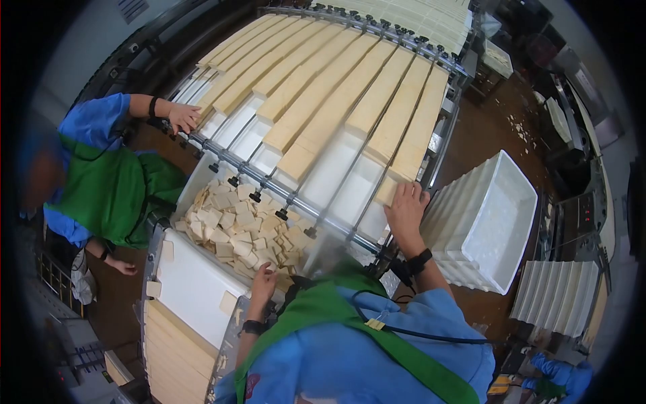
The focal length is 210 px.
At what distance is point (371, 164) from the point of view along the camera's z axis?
0.614 m

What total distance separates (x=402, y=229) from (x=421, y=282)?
5.14 inches

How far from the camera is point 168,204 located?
0.730 metres

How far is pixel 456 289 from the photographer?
1.788 m

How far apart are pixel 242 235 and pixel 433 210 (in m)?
1.285

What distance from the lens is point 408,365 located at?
162mm

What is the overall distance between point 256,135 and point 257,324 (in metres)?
0.579

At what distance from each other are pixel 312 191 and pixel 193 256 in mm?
474

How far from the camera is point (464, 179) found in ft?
3.897

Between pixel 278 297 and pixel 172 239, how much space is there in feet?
1.525

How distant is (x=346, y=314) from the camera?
0.915 ft

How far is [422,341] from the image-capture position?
7.46 inches

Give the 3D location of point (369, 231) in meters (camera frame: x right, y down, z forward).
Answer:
(0.108, 0.062, 0.564)

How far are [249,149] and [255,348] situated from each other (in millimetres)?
572

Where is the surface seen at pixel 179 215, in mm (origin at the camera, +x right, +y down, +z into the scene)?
(-674, 31, 750)

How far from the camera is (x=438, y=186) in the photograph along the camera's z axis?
1.672 metres

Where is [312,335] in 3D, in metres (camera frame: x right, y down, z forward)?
(-0.025, 0.178, 0.253)

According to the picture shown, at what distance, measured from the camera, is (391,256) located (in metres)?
0.512
